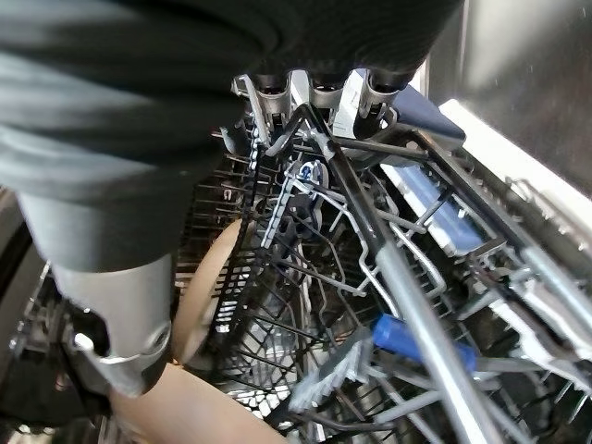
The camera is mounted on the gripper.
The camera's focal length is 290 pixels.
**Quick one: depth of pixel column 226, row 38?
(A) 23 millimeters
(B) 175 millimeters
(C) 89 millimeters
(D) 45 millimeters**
(D) 45 millimeters

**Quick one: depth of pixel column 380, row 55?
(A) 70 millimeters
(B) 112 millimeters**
(A) 70 millimeters

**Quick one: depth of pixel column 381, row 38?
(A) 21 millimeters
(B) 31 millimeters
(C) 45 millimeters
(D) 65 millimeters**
(D) 65 millimeters

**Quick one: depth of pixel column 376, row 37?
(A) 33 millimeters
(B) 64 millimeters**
(B) 64 millimeters

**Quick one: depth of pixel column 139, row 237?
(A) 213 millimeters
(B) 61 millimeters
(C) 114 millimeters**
(B) 61 millimeters

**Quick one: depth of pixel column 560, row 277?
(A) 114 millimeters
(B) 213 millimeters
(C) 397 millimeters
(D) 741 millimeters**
(A) 114 millimeters

